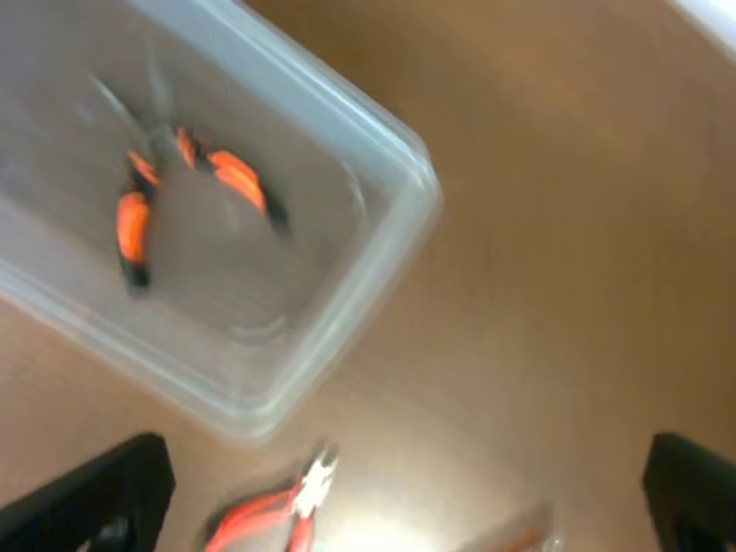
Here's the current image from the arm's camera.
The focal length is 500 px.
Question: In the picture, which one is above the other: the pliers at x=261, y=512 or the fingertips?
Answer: In the picture, the fingertips are above the pliers at x=261, y=512.

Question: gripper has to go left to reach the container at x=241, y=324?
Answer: yep

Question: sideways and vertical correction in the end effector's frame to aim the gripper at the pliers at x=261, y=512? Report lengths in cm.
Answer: Aligning the claw with the pliers at x=261, y=512 in the gripper's own frame takes 10.6cm to the left and 24.5cm down.

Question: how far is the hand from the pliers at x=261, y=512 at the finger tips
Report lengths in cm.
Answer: My estimate: 32.7cm.

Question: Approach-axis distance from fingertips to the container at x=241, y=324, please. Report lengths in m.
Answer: That'd be 0.242m.

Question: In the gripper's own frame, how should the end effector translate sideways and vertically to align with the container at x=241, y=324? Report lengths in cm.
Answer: The gripper should go 11.8cm to the left and 11.2cm down.

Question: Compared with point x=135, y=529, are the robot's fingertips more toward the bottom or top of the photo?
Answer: The robot's fingertips are closer to the top edge than point x=135, y=529.

